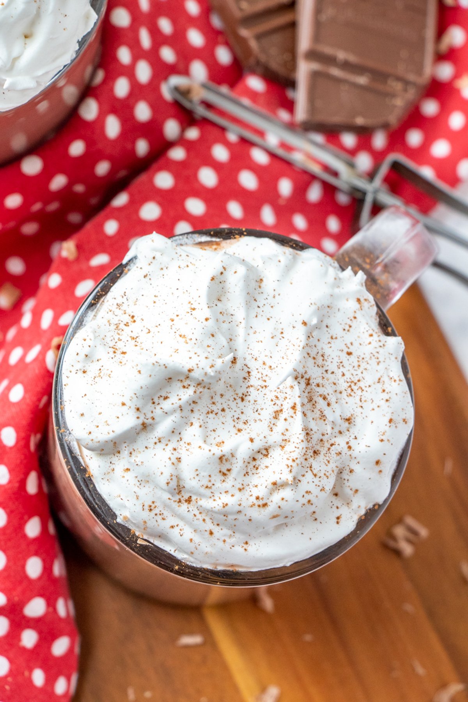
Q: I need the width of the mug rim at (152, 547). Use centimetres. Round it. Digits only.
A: 8
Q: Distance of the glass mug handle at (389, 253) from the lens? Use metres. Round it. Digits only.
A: 0.24
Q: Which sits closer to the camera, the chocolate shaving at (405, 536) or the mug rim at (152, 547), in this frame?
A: mug rim
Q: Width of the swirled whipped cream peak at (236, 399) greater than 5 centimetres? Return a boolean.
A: true
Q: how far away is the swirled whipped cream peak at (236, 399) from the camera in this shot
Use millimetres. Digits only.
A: 213
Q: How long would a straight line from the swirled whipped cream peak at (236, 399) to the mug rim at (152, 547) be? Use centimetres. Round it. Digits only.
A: 4
